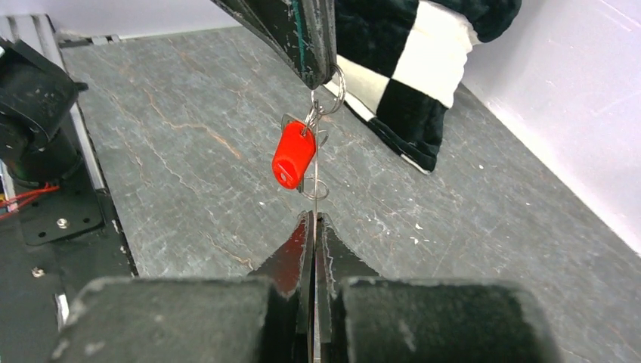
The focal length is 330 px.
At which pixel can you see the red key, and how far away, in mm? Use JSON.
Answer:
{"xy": [292, 156], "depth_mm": 179}

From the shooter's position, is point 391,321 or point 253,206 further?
point 253,206

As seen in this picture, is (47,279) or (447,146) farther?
(447,146)

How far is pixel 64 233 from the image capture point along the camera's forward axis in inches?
13.59

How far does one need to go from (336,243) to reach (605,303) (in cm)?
58.4

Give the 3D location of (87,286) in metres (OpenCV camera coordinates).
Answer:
(-0.235, 0.105, 0.329)

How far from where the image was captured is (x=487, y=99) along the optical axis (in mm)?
702

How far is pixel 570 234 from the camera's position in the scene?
54.3 cm

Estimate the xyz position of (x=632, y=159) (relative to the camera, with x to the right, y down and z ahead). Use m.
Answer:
(0.529, -0.040, 0.548)

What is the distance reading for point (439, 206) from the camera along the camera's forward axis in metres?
0.506

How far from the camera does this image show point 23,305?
1.005ft

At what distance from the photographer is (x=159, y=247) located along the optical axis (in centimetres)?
37.0

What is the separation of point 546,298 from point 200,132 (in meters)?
0.549

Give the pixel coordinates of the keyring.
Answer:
(314, 178)

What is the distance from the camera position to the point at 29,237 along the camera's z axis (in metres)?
0.335

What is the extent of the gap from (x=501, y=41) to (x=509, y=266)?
0.456 metres

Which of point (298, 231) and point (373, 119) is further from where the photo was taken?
point (373, 119)

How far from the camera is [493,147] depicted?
2.039ft

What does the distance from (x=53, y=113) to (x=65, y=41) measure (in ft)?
1.042
